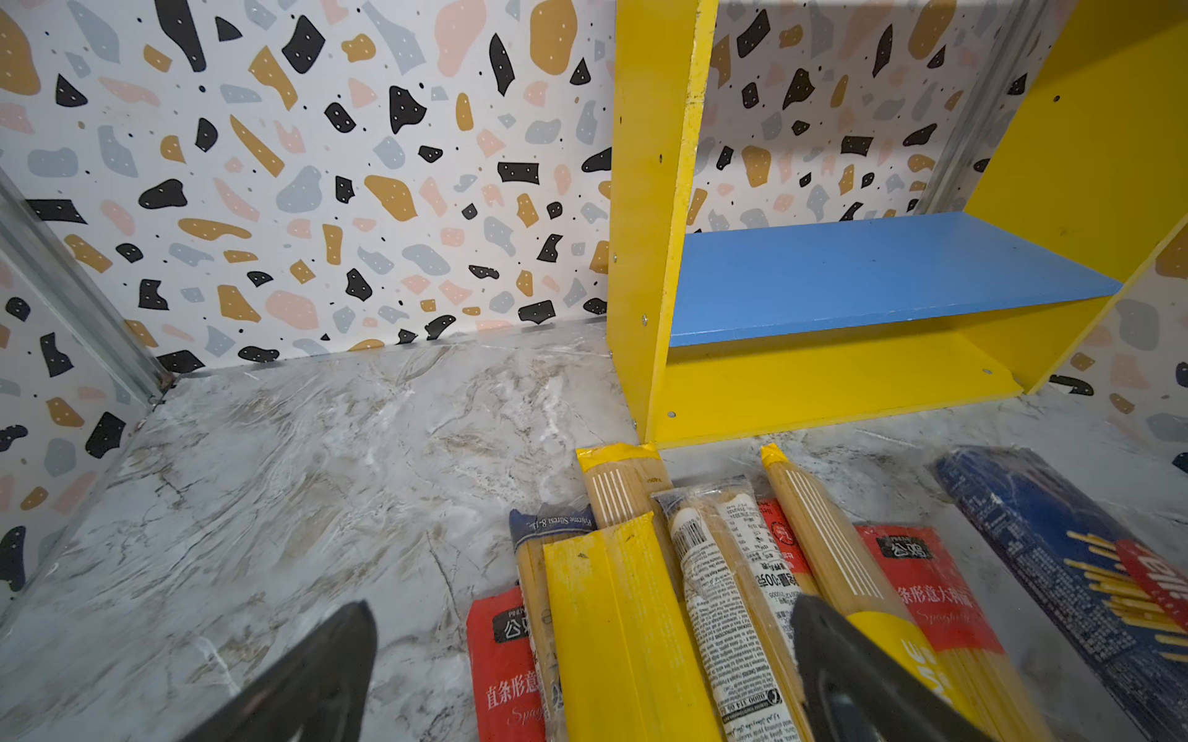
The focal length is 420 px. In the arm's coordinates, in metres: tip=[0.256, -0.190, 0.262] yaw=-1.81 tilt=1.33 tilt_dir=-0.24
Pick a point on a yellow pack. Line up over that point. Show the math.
Yellow pack: pixel (617, 629)
Going straight down, the gripper lands: below the picture
Offset right in the picture ≈ 0.026 m
Offset up in the picture ≈ 0.071 m
Picture right, in the arm's axes = (cos(yaw), sin(yaw)) = (cos(-1.81), sin(-1.81)) = (-0.237, -0.972)
Picture up, in the arm's axes = (-sin(yaw), cos(yaw)) = (0.972, -0.237)
Move = offset right × picture right + offset up × picture up = 0.026 × (-0.237, -0.972) + 0.071 × (0.972, -0.237) = (0.063, -0.042) m
Goal = tip + move = (0.256, -0.190) + (0.063, -0.042) = (0.319, -0.232) m
Distance to move = √(0.063² + (-0.042)²) = 0.076 m
Lined up already (within 0.02 m)? 0.076 ≥ 0.02, so no
